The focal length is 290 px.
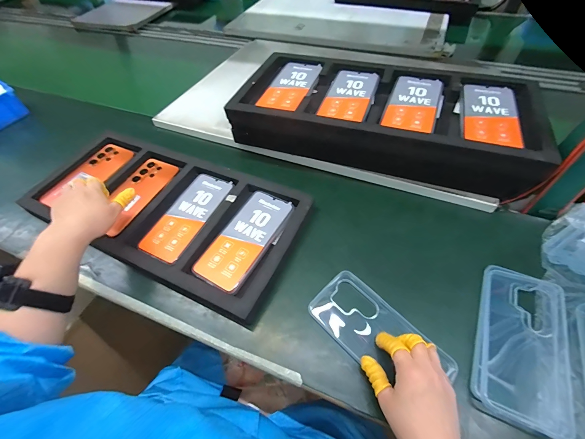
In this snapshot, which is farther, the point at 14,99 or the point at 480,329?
the point at 14,99

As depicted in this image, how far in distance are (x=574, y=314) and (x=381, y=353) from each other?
248 millimetres

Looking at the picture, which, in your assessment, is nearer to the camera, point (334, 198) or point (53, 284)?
point (53, 284)

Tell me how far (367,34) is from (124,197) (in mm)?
856

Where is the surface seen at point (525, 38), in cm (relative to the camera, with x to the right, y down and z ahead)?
(80.7, -62.9, 99.1)

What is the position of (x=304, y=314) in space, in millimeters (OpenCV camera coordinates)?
(16, 126, 376)

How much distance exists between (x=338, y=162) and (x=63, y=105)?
2.396 feet

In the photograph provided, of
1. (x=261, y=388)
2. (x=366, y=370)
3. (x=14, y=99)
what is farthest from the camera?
(x=14, y=99)

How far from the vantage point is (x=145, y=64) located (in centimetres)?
113.7

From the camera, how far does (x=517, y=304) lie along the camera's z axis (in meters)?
0.364

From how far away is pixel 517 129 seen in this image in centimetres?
41.4

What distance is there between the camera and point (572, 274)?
387mm

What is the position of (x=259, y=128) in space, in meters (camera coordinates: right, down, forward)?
(-0.057, -0.159, 0.497)

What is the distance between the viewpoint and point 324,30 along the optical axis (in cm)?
90.8

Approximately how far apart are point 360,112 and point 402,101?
0.258ft

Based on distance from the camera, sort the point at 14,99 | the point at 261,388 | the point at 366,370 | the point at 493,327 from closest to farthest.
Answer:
1. the point at 366,370
2. the point at 493,327
3. the point at 261,388
4. the point at 14,99

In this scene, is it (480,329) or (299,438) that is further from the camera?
(299,438)

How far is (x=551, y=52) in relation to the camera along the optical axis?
3.165 ft

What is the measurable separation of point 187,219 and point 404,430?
393mm

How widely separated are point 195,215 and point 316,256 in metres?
0.209

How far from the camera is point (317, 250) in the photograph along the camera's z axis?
1.428 ft

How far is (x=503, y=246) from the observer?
0.416m

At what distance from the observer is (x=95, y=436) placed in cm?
20.3
